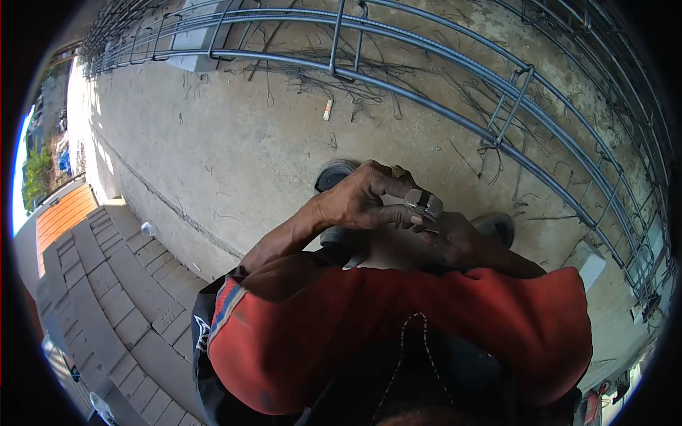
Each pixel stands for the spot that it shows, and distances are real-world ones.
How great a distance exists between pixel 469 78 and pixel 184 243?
1182 millimetres

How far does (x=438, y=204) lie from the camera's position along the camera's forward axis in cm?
18.3

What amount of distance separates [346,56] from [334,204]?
30.1 centimetres

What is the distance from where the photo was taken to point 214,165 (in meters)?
0.549

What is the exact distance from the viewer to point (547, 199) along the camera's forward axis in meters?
0.337

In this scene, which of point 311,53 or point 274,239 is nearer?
point 274,239

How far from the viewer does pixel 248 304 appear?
10.3 cm

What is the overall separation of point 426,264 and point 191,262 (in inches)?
41.14

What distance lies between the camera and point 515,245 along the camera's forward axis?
40.8 cm

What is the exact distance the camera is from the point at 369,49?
1.062 feet

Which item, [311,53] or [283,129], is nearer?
[311,53]

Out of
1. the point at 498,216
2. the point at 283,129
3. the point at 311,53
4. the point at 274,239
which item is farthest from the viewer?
the point at 283,129

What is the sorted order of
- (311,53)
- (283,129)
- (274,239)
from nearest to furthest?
(274,239)
(311,53)
(283,129)

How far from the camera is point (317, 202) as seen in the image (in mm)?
254

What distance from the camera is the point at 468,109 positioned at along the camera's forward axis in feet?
1.064

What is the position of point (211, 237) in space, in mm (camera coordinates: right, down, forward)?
(-533, 104, 723)

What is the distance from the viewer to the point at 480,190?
38.6 cm

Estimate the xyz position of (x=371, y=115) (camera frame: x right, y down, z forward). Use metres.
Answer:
(0.041, -0.180, 0.383)

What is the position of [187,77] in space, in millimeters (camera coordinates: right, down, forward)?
(-482, -397, 424)

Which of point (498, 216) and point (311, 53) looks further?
point (498, 216)

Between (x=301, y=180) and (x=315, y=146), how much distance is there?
0.088 m

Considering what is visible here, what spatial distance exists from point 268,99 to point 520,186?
0.569m

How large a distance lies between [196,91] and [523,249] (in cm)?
96.2
